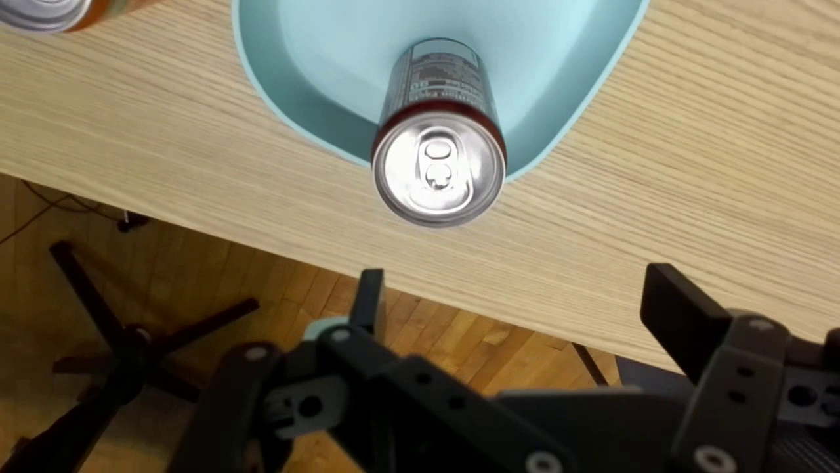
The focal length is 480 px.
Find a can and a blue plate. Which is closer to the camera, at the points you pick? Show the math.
Can: pixel (438, 159), depth ≈ 18.5 cm
Blue plate: pixel (319, 46), depth ≈ 26.6 cm
Depths: 18.5 < 26.6
Closer: can
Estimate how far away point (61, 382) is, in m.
1.663
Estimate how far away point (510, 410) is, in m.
0.089
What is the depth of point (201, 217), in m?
0.336
